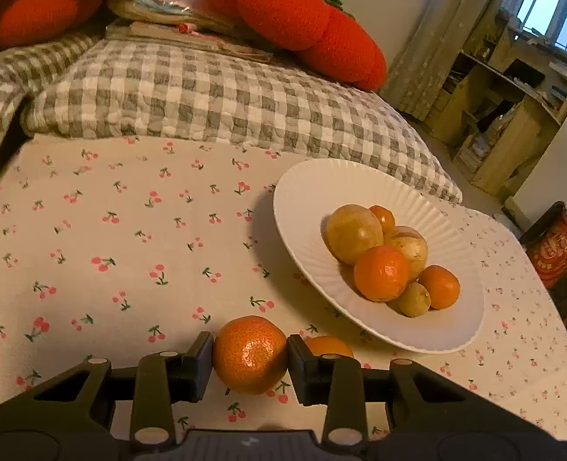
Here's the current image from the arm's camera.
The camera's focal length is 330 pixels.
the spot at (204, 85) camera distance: 31.8 cm
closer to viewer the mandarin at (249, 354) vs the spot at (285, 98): the mandarin at (249, 354)
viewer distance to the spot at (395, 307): 23.5 cm
